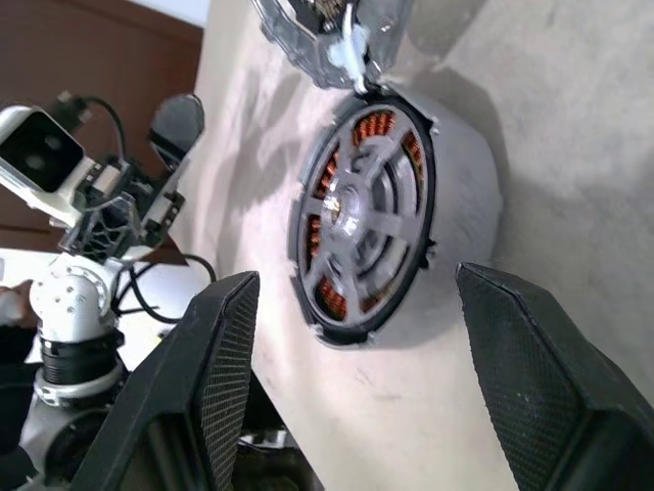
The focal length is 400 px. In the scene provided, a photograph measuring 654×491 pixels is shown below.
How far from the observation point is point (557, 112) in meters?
0.123

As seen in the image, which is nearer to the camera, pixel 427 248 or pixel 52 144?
pixel 427 248

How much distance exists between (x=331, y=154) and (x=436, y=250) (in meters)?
0.085

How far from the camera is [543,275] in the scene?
120 millimetres

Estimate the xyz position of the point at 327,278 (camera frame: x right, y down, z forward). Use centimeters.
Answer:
(0.2, 1.4, 17.2)

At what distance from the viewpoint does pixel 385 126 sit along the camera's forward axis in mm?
149

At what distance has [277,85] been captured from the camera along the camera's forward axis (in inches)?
14.17

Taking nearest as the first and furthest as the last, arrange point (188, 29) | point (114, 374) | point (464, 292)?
point (464, 292) → point (114, 374) → point (188, 29)

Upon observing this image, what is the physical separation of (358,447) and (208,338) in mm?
165

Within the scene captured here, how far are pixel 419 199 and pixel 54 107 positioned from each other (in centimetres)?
27.7

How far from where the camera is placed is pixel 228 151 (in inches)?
18.54

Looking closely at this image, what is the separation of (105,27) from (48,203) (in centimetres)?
76.2

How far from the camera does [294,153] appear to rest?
31.1 centimetres

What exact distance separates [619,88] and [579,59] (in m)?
0.018

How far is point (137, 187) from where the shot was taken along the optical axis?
26.4 cm

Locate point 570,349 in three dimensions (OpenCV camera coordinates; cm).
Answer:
(4.0, 1.6, 6.4)

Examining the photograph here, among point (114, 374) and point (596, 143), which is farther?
point (114, 374)

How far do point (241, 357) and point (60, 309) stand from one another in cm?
31.1

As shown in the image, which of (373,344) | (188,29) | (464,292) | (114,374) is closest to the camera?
(464,292)

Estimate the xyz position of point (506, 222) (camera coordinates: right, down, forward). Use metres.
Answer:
(0.061, -0.008, 0.133)

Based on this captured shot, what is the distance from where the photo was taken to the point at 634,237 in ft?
0.331

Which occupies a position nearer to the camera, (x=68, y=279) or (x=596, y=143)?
(x=596, y=143)

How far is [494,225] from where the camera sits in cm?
13.1
